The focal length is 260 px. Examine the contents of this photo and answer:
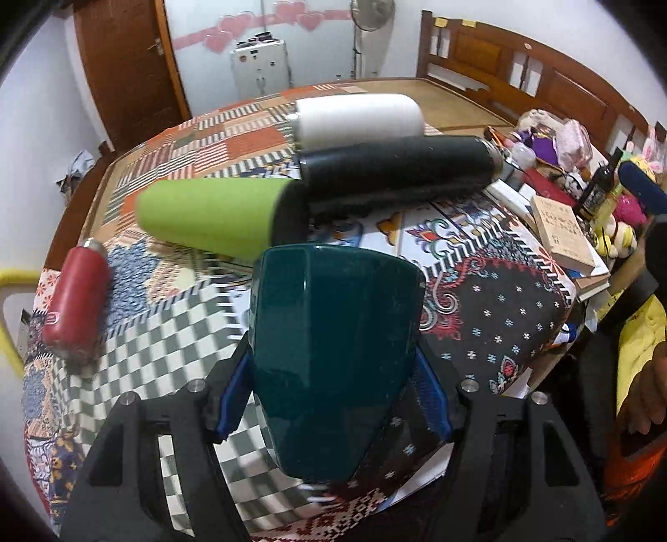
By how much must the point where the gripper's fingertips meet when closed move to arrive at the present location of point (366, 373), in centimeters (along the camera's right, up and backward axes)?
(1.1, 0.0, 5.2)

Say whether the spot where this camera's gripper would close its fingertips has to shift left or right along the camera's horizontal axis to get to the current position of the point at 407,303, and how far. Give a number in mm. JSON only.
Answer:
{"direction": "right", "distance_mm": 25}

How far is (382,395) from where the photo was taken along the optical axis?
81 millimetres

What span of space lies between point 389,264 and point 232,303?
140mm

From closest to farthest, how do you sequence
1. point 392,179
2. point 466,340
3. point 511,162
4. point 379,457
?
1. point 379,457
2. point 466,340
3. point 392,179
4. point 511,162

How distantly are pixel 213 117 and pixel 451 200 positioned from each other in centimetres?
112.2

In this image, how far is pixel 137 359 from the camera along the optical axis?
153 millimetres

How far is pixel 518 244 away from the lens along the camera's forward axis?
7.99 inches

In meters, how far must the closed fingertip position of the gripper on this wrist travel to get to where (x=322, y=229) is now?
0.11

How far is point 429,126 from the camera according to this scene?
2.501ft

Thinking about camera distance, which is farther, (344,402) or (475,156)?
(475,156)

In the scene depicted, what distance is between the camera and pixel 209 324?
0.560 ft

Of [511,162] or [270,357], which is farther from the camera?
[511,162]

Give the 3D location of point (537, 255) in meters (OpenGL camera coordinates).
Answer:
(0.201, 0.013, -0.194)

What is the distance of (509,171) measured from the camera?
49.2 centimetres

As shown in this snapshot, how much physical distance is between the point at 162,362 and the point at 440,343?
0.20 metres

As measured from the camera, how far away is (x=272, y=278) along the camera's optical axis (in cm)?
8.5

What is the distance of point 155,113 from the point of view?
1653mm

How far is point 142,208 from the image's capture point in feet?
0.60

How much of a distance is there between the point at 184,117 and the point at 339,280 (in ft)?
7.09

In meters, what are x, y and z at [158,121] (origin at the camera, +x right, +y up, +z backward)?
(-1.699, 1.420, -1.734)

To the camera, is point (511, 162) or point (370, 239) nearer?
point (370, 239)

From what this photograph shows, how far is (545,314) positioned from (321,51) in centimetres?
228.4

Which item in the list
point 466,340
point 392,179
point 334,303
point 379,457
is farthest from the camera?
point 392,179

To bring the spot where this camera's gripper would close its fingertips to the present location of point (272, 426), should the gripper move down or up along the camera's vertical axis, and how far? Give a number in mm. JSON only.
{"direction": "down", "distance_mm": 24}

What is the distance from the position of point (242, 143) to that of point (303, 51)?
1.53 m

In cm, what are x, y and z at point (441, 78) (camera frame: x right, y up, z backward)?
(65.7, 117.0, -115.1)
